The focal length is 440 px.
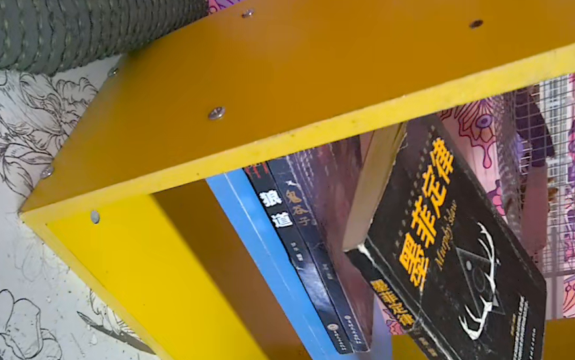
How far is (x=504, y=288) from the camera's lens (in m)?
0.352

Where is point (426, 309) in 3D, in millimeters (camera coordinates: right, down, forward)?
(81, 72, 265)

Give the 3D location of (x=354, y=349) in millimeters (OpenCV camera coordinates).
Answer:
(53, 132, 362)

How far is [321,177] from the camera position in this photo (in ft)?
0.987

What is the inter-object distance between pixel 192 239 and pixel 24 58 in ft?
0.758

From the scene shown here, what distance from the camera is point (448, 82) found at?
0.626ft

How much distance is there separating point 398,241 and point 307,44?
0.121 meters

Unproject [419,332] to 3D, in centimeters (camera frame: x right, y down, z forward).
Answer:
(7.5, 8.4, 26.0)

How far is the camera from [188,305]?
0.404 meters

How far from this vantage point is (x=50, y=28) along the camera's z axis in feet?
0.867

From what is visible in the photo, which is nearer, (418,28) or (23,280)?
(418,28)

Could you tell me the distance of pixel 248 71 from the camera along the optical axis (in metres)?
0.277

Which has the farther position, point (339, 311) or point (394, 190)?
point (339, 311)

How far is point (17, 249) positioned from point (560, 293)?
0.856 meters

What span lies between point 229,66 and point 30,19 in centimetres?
12.0

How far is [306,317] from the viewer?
31.1cm

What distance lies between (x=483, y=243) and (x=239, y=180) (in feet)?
0.688

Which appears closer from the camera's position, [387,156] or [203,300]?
[387,156]

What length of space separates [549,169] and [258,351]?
37.1 centimetres

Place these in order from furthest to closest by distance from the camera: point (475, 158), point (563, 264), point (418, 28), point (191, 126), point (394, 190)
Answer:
point (563, 264) → point (475, 158) → point (394, 190) → point (191, 126) → point (418, 28)

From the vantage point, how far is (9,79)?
0.282 metres

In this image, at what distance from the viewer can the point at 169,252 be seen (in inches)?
15.56

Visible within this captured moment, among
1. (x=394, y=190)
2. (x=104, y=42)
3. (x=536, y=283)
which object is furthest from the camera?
(x=536, y=283)
